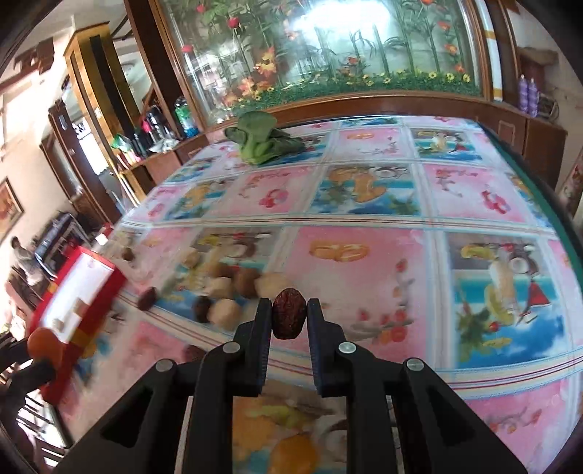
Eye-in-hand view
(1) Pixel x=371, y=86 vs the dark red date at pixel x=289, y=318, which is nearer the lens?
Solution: The dark red date at pixel x=289, y=318
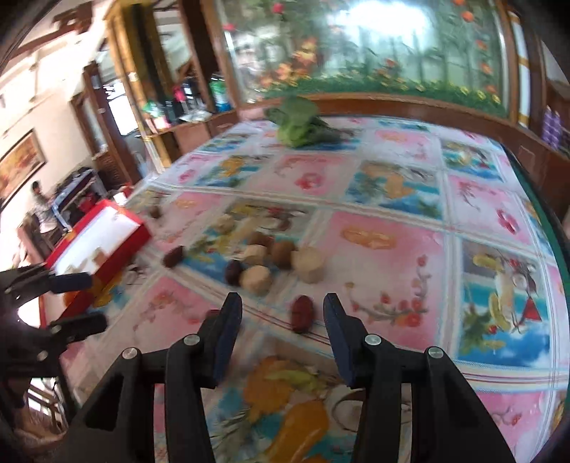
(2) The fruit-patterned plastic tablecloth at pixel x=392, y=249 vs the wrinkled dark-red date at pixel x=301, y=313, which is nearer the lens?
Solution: The wrinkled dark-red date
